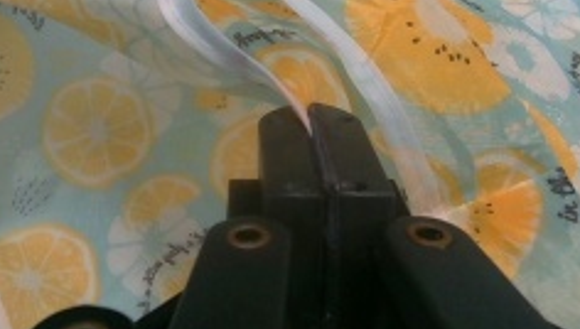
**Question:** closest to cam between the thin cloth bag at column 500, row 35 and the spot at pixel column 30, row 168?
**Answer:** the spot at pixel column 30, row 168

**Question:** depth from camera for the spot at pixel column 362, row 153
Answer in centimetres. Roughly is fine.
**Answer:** about 10 centimetres

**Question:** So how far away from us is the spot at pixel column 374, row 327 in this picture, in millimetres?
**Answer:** about 84 millimetres

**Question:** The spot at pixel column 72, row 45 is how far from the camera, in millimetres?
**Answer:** about 180 millimetres

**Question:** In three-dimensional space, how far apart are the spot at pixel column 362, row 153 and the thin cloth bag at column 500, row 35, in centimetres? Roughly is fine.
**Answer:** about 20 centimetres

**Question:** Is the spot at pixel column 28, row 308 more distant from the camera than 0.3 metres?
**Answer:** no

